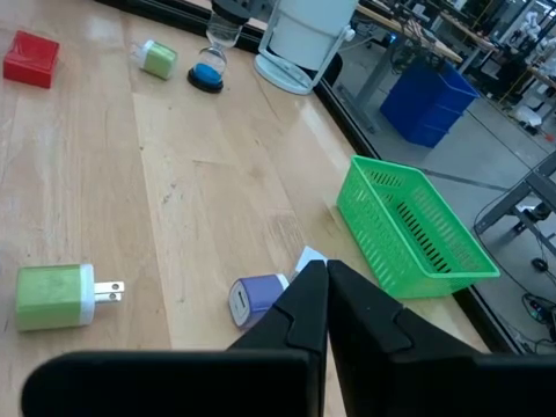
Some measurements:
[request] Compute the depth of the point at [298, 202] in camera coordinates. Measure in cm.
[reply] 39.1
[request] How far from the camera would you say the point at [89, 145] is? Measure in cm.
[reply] 31.5
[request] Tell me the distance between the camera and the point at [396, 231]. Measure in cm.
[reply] 32.3
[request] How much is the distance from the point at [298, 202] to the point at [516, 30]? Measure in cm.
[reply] 546.7
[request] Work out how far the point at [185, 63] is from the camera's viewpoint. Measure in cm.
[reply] 49.7
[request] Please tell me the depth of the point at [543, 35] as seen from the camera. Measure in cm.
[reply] 431.6
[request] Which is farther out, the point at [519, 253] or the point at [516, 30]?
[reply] point at [516, 30]
